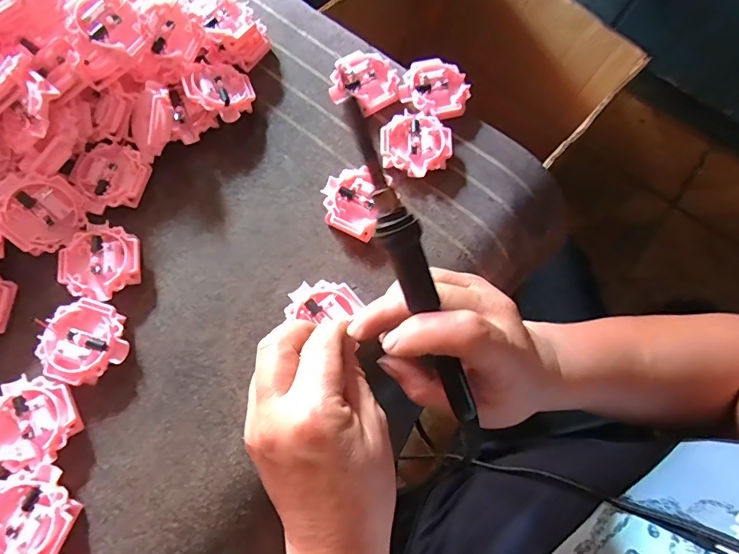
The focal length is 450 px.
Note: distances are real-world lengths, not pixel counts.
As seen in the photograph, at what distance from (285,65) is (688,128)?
1211mm

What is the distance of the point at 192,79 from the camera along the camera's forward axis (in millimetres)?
324

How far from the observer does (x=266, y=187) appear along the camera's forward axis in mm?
332

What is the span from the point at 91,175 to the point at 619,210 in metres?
1.147

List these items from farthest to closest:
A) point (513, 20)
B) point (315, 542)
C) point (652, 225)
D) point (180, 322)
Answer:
point (652, 225)
point (513, 20)
point (180, 322)
point (315, 542)

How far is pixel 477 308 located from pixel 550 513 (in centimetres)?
19.7

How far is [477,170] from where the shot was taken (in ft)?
1.149

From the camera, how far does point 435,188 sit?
34.4 cm

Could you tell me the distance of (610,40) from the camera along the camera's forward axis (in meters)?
0.657

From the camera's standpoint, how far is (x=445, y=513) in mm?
421

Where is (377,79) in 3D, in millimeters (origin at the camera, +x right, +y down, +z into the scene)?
(5, -157, 358)

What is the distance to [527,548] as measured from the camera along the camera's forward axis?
0.324 m

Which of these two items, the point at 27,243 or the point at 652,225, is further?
the point at 652,225

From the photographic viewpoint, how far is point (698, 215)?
1.195m

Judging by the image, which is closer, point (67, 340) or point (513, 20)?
point (67, 340)

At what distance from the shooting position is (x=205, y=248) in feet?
1.023

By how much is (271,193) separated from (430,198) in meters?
0.120

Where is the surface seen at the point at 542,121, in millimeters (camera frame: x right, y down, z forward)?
(314, -285, 850)

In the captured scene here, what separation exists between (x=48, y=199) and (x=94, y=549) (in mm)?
223

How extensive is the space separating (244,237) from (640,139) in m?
1.249

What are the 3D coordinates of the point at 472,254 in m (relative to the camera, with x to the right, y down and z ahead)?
(0.074, -0.017, 0.332)

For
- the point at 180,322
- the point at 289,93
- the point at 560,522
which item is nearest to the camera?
the point at 180,322
